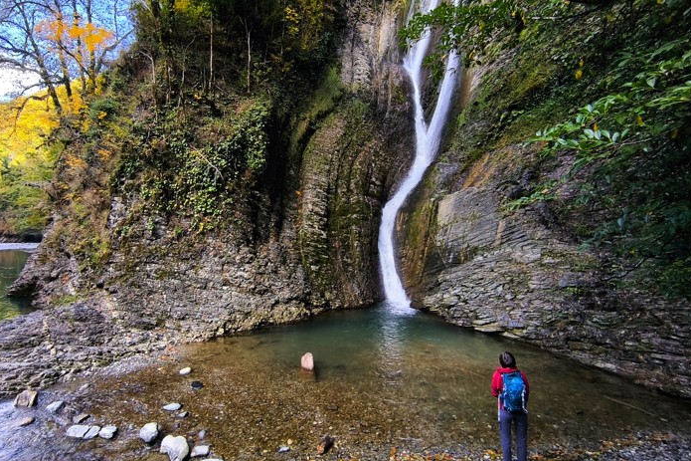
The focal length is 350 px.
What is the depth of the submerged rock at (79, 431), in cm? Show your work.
Opposite edges: (66, 430), (87, 431)
Real span ≈ 28.6 cm
Apparent span = √((87 - 66)² + (431 - 430)²) = 21 px
Depth = focal length · real span / apparent span = 350 · 28.6 / 21 = 476.7 cm
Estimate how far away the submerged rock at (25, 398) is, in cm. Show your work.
Opposite edges: (15, 398), (37, 398)
Real span ≈ 34.4 cm
Apparent span = 37 - 15 = 22 px
Depth = focal length · real span / apparent span = 350 · 34.4 / 22 = 547.3 cm
